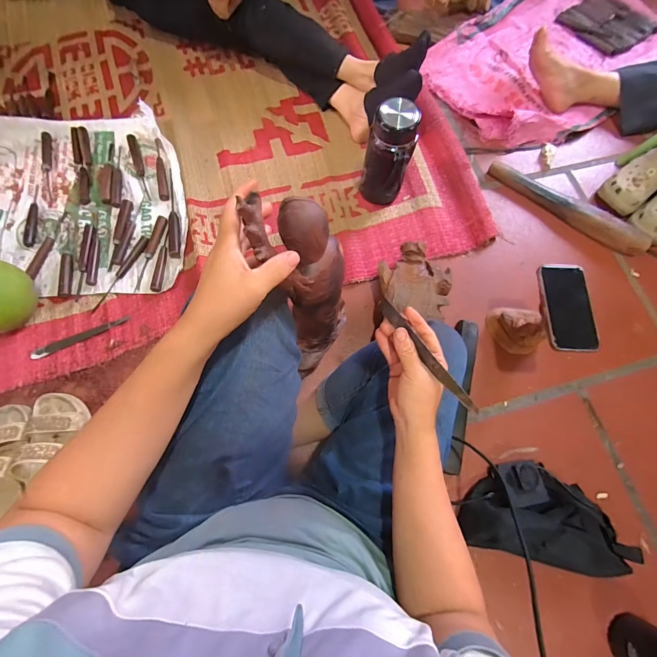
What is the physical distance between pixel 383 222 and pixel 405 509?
0.623 metres

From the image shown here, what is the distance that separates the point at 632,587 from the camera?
58.0cm

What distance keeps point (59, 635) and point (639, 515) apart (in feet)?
2.837

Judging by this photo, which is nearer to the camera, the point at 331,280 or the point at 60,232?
the point at 331,280

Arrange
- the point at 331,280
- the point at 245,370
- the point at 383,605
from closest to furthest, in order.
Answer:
1. the point at 383,605
2. the point at 245,370
3. the point at 331,280

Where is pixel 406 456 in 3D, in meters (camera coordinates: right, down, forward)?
(0.088, 0.145, 0.378)

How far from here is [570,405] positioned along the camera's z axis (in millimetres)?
667

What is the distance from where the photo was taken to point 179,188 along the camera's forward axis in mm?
781

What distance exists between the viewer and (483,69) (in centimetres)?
92.5

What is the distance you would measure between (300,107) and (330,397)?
2.551 ft

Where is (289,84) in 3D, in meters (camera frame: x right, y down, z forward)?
(-0.104, -0.657, 0.899)

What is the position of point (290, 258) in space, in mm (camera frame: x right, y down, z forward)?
(-36, -66, 315)

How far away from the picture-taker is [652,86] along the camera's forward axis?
0.856m

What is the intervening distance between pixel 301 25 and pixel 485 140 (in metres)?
0.522

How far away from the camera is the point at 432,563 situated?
0.339m

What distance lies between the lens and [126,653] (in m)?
0.172

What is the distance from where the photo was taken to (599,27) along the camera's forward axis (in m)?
0.989

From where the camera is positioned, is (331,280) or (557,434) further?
(557,434)

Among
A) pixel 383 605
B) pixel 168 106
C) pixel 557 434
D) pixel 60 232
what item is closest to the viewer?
pixel 383 605

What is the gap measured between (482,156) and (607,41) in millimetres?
573

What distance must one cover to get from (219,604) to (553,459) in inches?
25.82

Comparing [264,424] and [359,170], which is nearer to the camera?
[264,424]

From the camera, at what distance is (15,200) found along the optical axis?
765 mm
